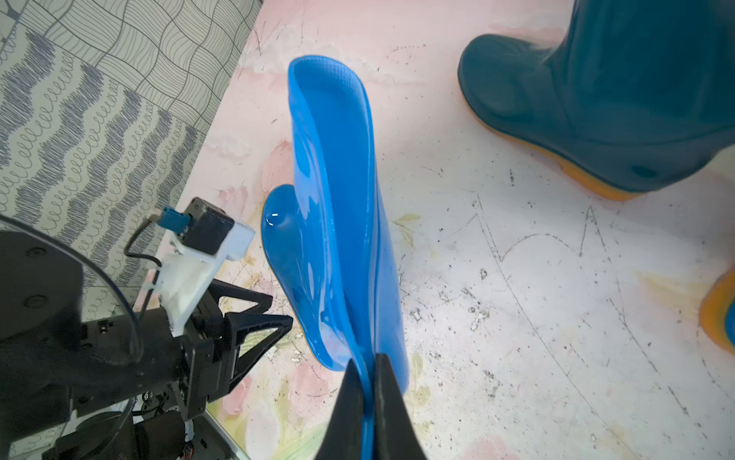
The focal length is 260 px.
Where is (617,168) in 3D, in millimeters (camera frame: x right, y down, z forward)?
(223, -47, 225)

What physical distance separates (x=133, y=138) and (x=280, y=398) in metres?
0.506

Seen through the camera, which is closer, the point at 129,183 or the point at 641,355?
the point at 641,355

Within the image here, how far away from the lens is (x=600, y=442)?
0.229 m

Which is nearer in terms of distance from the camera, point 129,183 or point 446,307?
point 446,307

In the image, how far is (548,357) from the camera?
25.5cm

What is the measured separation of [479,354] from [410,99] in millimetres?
322

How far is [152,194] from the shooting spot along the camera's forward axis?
539mm

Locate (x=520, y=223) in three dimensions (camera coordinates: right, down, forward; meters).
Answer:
(0.177, -0.003, 0.290)

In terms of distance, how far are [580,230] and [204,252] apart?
0.357 meters

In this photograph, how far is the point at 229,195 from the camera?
478 mm

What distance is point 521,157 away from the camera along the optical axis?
0.303 meters

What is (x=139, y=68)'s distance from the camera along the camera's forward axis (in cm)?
45.6

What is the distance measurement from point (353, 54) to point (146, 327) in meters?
0.447

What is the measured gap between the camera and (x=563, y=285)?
263mm

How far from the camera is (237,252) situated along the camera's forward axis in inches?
8.57

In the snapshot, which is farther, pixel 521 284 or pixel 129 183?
pixel 129 183

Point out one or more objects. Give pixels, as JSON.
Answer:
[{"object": "dark teal boot", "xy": [596, 99]}]
